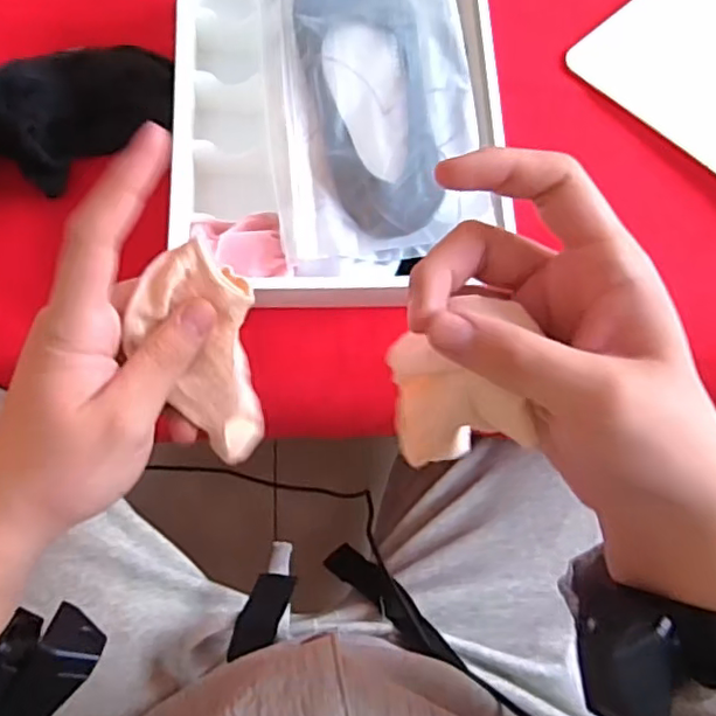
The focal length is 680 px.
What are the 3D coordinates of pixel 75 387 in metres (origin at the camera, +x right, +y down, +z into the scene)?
(-0.115, 0.012, 0.267)

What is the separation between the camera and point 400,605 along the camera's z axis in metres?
0.53

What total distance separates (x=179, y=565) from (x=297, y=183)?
1.021 ft

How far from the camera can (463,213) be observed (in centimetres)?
41.2

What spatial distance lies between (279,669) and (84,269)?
216 mm

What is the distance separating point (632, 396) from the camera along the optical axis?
0.788 feet

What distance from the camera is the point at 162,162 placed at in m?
0.27

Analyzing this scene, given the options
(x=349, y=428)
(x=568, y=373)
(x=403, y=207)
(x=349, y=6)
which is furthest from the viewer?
(x=349, y=428)

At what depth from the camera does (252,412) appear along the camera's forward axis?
1.446ft

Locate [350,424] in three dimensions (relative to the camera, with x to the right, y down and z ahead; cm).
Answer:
(-0.7, 5.0, 52.0)

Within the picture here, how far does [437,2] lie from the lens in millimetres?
459

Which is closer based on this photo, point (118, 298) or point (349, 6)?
point (118, 298)

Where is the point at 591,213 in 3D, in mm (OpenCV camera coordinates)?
(85, -54, 258)

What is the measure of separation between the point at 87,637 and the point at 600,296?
0.911 ft

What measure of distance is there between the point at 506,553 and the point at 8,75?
54.9 centimetres

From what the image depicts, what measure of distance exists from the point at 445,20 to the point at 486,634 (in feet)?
1.51

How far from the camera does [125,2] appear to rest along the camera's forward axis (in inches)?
20.96

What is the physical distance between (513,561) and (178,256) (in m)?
0.42

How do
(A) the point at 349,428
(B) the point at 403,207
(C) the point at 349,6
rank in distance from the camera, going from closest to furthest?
1. (B) the point at 403,207
2. (C) the point at 349,6
3. (A) the point at 349,428

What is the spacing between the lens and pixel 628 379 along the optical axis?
239 millimetres

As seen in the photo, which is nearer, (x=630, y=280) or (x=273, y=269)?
(x=630, y=280)

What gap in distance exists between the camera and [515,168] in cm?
25.9

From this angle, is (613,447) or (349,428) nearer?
(613,447)
